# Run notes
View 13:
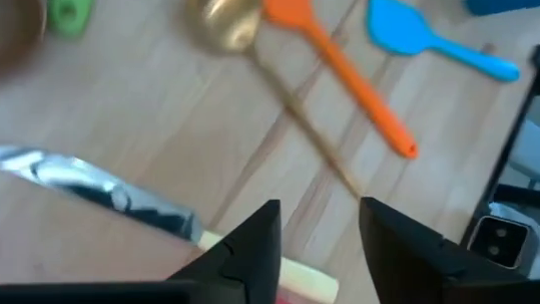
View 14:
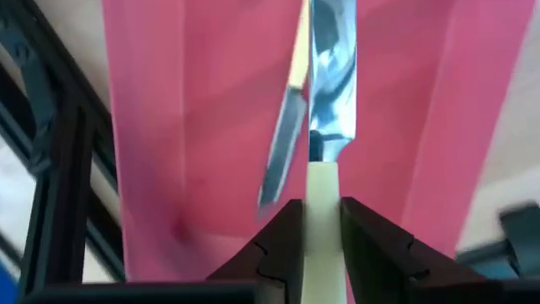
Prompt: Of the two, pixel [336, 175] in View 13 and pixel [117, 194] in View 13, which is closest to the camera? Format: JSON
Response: {"answer": "pixel [117, 194] in View 13"}

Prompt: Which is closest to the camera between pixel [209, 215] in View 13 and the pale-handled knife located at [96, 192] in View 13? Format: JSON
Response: {"answer": "pale-handled knife located at [96, 192] in View 13"}

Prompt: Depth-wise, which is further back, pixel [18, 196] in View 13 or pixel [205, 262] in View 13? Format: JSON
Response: {"answer": "pixel [18, 196] in View 13"}

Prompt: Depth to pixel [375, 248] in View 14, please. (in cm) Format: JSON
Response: {"answer_cm": 7.2}

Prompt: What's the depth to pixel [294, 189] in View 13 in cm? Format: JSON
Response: {"answer_cm": 22.4}

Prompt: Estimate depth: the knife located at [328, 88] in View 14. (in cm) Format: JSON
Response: {"answer_cm": 10.1}

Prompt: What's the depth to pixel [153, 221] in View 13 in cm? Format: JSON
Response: {"answer_cm": 18.6}

